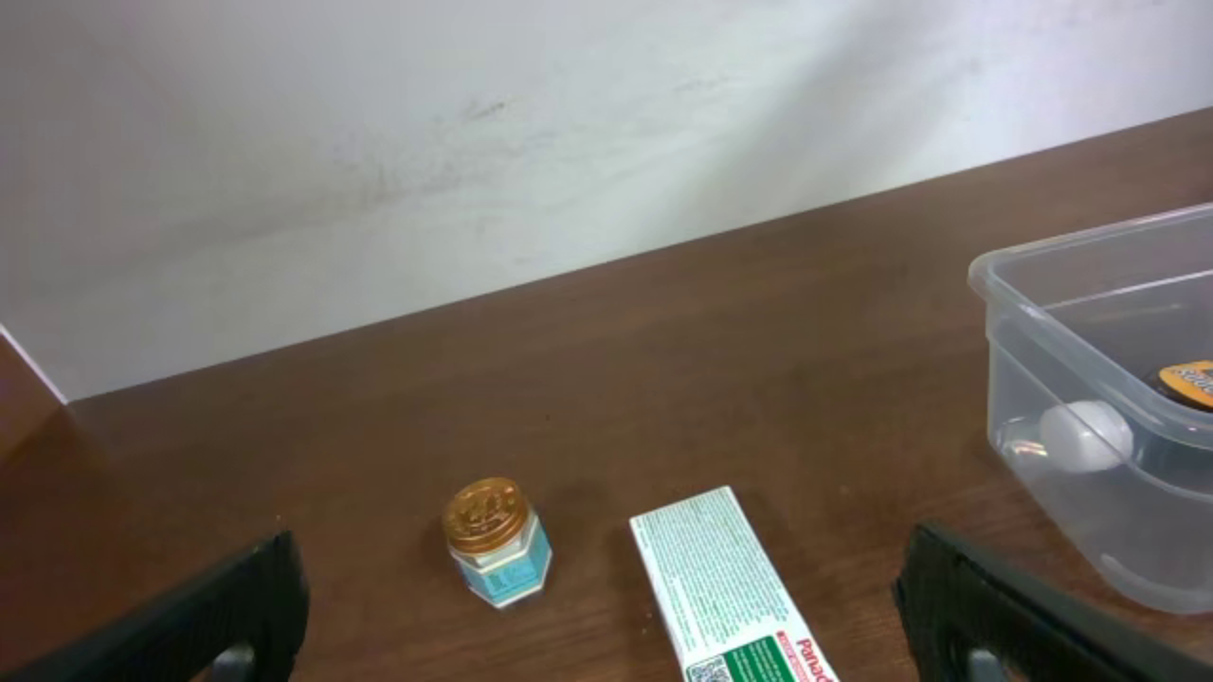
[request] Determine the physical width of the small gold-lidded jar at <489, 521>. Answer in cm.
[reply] 4.0 centimetres.
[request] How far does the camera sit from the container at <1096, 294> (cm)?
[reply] 27.9 centimetres.
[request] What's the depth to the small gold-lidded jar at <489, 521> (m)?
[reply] 0.279 metres.
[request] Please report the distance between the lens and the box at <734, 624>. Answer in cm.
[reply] 22.8 centimetres.
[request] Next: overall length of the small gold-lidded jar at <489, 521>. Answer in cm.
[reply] 5.9 centimetres.
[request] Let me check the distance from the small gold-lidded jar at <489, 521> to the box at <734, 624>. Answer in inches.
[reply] 4.5 inches.
